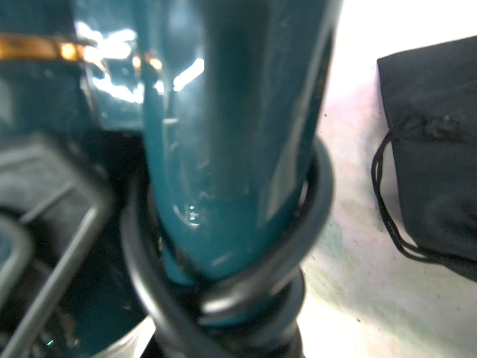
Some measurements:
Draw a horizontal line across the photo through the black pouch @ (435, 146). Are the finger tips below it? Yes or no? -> Yes.
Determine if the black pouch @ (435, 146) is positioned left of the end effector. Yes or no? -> no
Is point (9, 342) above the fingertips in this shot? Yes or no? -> No.
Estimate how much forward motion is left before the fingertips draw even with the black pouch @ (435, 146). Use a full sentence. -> The approach-axis offset between the TCP and the black pouch @ (435, 146) is 2.4 inches.
